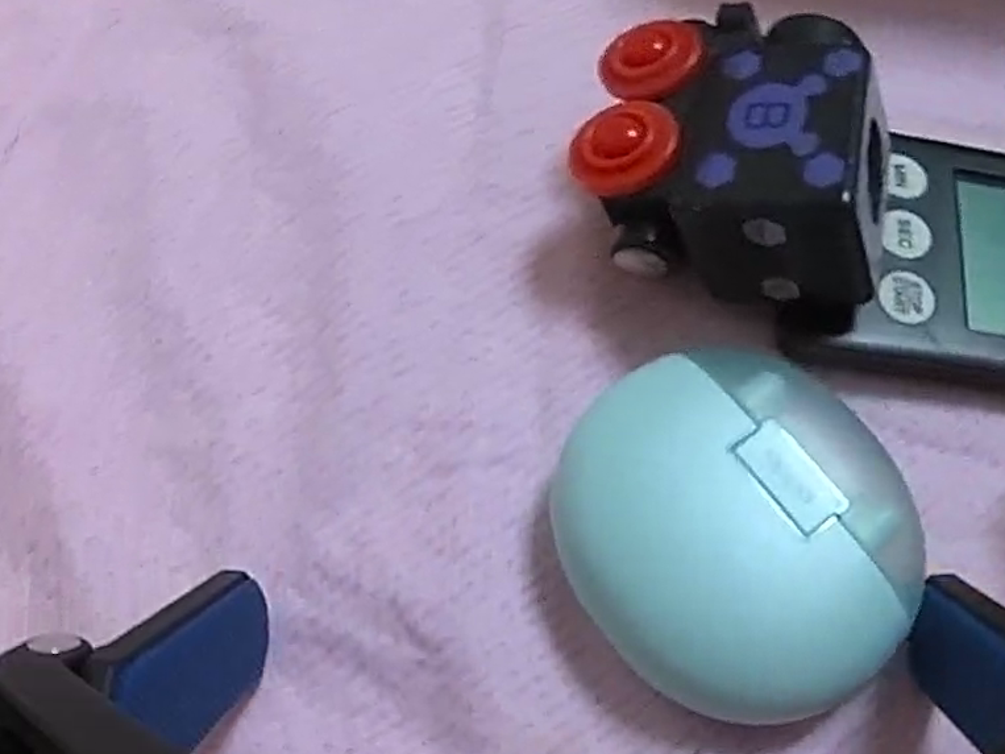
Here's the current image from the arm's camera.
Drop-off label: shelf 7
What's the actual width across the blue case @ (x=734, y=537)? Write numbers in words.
five centimetres
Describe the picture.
A rounded mint-green case, a black toy-like object with red round parts, and a dark digital timer lie on pink fabric, with blue-padded gripper jaws at the edges.
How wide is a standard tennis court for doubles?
A doubles tennis court is about 10.97 metres (36 feet) wide.
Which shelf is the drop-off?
The drop-off is shelf 7.
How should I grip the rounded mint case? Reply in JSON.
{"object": "rounded mint case", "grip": "close the jaws on opposite sides", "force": "gentle", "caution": "smooth curved surface may slip"}
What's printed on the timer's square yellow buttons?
The buttons are round and whitish, not square and yellow.
